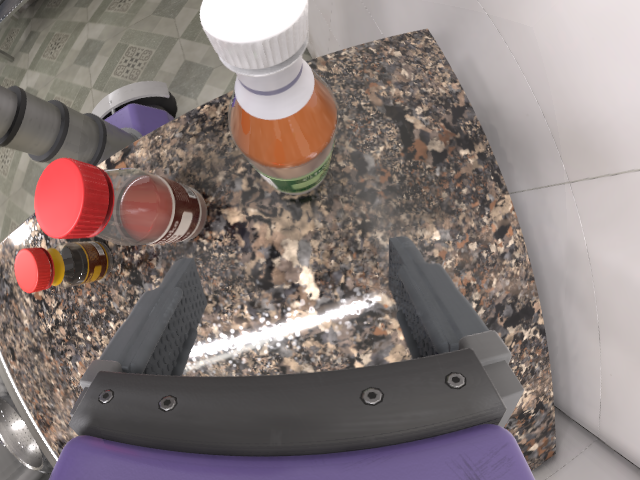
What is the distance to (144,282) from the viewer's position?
0.950 feet

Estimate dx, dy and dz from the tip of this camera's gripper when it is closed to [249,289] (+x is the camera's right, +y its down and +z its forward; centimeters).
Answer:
(-5.4, 3.1, 14.0)

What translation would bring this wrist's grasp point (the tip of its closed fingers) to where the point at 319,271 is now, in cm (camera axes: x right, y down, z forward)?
(1.3, 1.3, 14.0)

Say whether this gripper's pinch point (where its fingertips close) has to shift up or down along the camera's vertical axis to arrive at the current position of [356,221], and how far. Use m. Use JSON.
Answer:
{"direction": "up", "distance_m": 0.033}

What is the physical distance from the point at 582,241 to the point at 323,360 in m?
0.320

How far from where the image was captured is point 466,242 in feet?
0.966

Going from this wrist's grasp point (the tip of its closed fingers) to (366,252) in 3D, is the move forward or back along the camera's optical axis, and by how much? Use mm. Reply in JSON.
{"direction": "forward", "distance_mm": 141}

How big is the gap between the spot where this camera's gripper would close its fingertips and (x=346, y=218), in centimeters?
14.9

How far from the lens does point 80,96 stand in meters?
1.160

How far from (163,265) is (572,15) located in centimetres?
45.5

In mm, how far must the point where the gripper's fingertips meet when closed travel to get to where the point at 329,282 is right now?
145

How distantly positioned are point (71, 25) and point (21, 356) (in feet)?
6.496

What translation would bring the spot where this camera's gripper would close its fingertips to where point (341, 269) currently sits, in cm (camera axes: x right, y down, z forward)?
(3.4, 1.1, 14.1)

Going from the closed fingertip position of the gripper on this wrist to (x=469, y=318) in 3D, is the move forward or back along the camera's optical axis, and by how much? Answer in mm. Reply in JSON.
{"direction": "back", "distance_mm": 66}

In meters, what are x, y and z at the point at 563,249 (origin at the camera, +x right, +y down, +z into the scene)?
(0.304, 0.012, 0.311)

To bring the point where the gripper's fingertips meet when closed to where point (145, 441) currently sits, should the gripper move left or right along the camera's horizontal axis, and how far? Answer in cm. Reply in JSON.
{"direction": "left", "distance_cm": 2.1}

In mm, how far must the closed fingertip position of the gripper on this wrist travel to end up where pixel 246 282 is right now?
152

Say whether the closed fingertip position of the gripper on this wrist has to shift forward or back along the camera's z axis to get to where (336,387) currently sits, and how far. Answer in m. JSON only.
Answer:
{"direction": "back", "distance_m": 0.093}

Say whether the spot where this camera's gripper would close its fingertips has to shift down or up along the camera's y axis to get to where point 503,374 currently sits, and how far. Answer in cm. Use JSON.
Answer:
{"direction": "down", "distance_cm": 1.8}

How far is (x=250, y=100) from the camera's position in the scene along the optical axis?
4.54 inches
